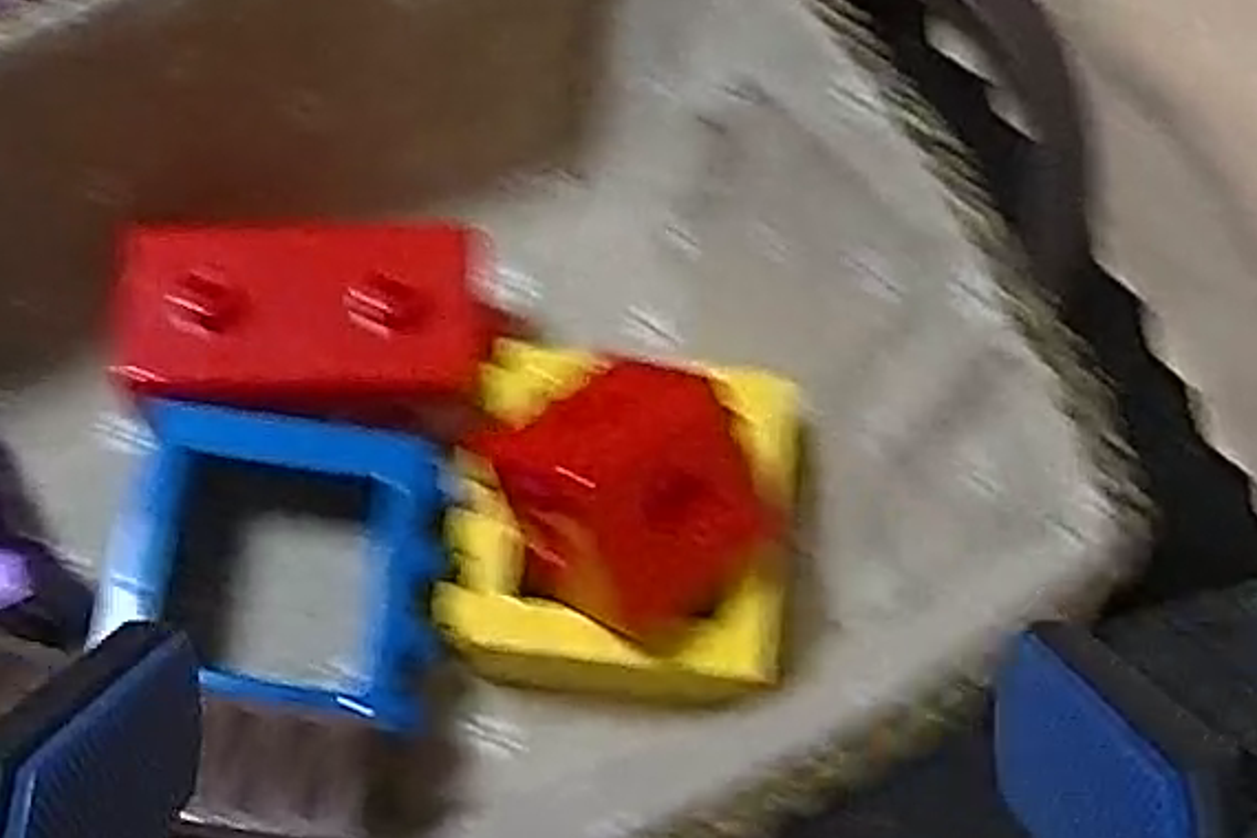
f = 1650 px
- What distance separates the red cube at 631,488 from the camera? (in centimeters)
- About 28.5 centimeters
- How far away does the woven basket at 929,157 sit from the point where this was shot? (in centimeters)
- About 28.4 centimeters
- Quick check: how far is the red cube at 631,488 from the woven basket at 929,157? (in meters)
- About 0.078 meters
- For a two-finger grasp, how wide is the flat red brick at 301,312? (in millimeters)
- About 38 millimeters
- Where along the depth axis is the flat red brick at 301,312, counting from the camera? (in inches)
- About 12.4 inches
